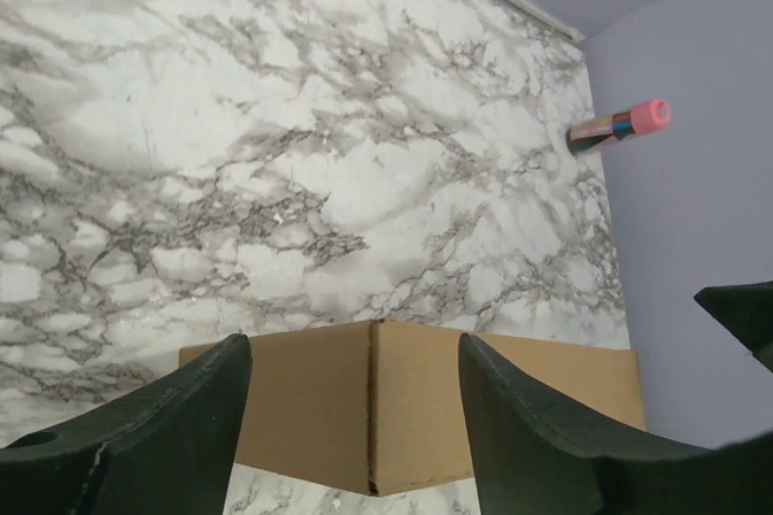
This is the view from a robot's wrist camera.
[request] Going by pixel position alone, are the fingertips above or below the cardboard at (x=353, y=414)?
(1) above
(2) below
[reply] (1) above
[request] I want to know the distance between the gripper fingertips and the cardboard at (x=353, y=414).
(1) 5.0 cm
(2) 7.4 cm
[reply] (1) 5.0 cm
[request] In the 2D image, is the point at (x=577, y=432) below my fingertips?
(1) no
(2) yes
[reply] (2) yes
